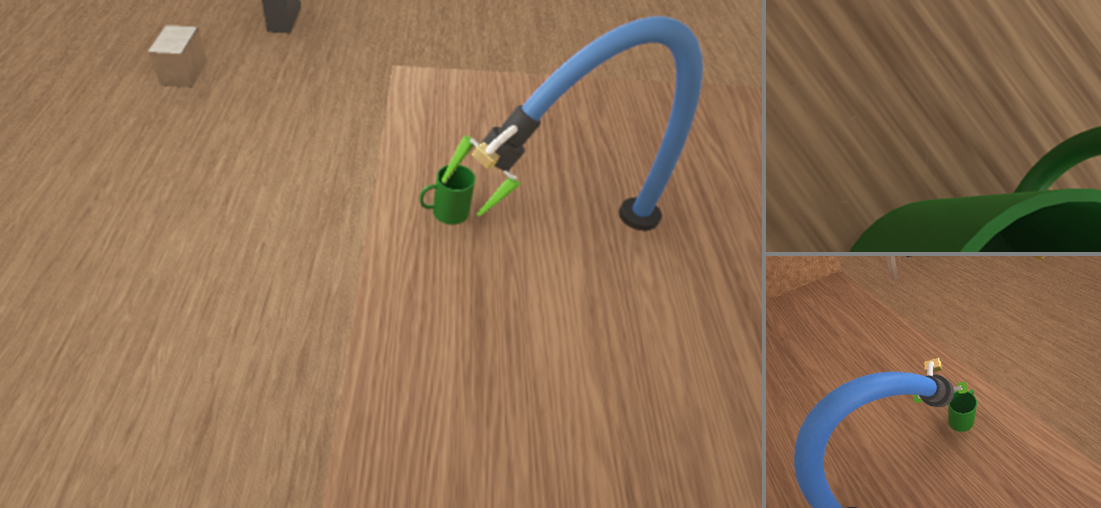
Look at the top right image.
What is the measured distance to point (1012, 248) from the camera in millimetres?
236

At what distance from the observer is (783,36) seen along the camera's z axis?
0.22m

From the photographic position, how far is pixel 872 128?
9.04 inches

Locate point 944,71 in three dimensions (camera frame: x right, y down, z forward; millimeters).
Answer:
(5, -24, 244)

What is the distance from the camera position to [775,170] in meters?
0.21

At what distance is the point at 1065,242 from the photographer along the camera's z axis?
192mm

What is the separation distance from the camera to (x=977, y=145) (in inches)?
9.59

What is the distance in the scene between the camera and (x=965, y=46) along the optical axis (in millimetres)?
249

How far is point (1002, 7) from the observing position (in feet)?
0.85

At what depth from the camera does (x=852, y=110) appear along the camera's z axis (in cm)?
22.8
